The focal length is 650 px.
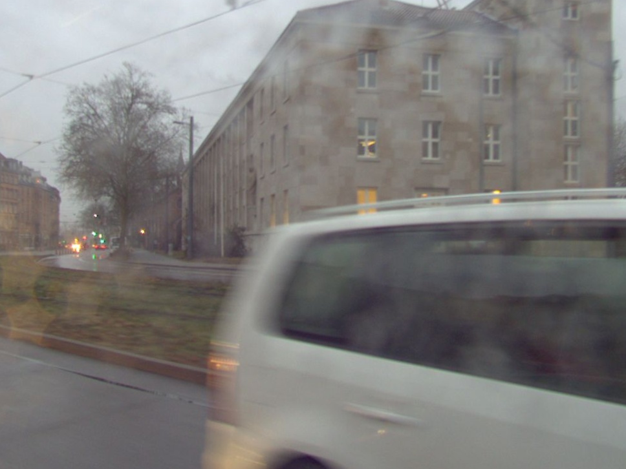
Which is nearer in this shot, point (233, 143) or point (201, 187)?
point (233, 143)

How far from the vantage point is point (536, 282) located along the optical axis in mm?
2121

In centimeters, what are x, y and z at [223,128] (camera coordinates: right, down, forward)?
(-829, -940, 5844)

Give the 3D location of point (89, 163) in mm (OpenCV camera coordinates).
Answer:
(-18876, -5847, 52913)

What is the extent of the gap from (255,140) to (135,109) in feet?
61.3

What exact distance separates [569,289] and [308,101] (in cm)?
3154

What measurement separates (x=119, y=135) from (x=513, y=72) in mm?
61784

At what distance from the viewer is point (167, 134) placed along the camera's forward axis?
59.2 meters

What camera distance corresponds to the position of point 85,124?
2120 inches

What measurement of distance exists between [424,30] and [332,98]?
31.7m

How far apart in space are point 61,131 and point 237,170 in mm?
17414

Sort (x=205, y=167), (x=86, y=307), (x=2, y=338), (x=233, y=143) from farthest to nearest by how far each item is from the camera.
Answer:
(x=205, y=167) > (x=233, y=143) > (x=86, y=307) > (x=2, y=338)

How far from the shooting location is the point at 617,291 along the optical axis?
6.74ft

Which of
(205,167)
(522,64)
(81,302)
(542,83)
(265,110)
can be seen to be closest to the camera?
(522,64)

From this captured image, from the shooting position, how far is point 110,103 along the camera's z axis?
184 ft

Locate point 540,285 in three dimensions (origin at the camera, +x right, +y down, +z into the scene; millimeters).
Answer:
(719, 159, 2137)

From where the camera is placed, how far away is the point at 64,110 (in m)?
53.9

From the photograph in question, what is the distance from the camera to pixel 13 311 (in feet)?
40.0

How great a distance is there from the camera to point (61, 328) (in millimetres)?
9906

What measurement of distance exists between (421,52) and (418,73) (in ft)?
0.26

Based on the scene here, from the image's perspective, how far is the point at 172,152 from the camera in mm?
58644

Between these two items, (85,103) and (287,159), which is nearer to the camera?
(287,159)

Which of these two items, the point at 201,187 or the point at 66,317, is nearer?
the point at 66,317
